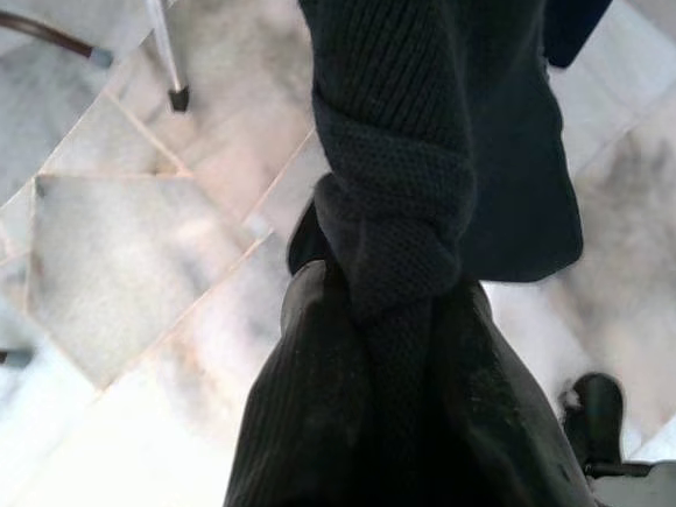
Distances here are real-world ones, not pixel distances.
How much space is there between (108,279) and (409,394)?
71.1 cm

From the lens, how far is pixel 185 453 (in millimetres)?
644

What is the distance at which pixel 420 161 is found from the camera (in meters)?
0.064

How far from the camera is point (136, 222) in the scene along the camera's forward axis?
0.694 meters

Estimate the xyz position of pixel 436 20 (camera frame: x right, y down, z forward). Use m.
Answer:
(0.013, -0.031, 0.061)

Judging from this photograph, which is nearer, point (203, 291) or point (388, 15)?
point (388, 15)

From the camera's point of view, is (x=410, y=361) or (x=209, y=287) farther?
(x=209, y=287)

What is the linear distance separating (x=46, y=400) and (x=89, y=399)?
0.063m

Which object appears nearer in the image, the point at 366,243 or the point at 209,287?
the point at 366,243

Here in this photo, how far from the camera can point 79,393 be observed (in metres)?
0.666

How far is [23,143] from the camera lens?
28.53 inches

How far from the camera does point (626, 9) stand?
0.703m

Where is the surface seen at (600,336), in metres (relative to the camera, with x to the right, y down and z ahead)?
(0.359, 0.113, 0.634)

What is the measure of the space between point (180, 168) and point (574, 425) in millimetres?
652

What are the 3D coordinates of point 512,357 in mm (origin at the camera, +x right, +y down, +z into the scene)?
(23, 14, 61)

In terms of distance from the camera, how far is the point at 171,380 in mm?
659

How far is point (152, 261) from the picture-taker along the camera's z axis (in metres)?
0.684

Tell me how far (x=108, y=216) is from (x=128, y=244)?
0.053 metres

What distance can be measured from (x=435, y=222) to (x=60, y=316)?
0.748m

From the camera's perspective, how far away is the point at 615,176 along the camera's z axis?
2.187 feet

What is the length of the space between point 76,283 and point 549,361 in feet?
2.215
